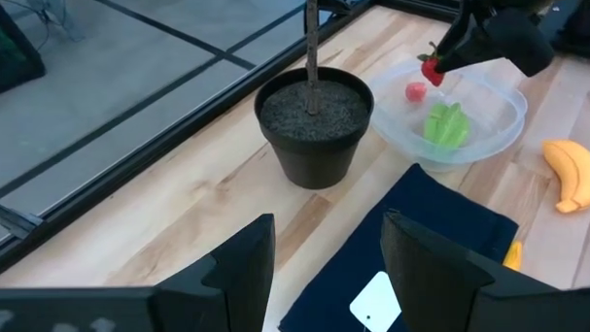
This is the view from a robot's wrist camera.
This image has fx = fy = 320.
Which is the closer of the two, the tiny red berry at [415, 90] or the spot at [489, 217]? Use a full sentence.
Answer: For the tiny red berry at [415, 90] versus the spot at [489, 217], closer to the camera is the spot at [489, 217].
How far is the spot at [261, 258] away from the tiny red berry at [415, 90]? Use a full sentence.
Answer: The tiny red berry at [415, 90] lies at a distance from the spot at [261, 258] of about 42 centimetres.
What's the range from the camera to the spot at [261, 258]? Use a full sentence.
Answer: The spot at [261, 258] sits 8 centimetres from the camera.
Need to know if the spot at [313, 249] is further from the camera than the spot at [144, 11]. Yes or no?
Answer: no
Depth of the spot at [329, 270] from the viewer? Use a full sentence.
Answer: The spot at [329, 270] appears at a camera distance of 30 centimetres.
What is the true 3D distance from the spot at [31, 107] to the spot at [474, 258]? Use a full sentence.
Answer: In the real scene, the spot at [31, 107] and the spot at [474, 258] are separated by 261 centimetres, point to point.
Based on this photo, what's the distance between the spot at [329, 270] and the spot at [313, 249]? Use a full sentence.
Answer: The distance separating the spot at [329, 270] and the spot at [313, 249] is roughly 3 centimetres.
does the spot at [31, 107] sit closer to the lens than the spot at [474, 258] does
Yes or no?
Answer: no
